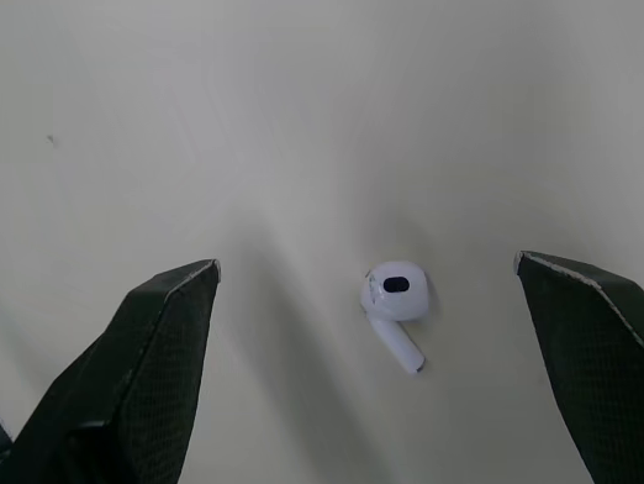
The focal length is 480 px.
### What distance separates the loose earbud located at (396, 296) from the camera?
13.1 centimeters

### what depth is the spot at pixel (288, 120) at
12.6 centimeters

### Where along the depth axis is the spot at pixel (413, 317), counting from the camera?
13.3 centimeters

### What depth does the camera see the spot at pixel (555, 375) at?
8.6 centimeters

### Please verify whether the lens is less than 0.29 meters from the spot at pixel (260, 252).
yes

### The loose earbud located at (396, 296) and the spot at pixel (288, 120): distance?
5.5 centimeters

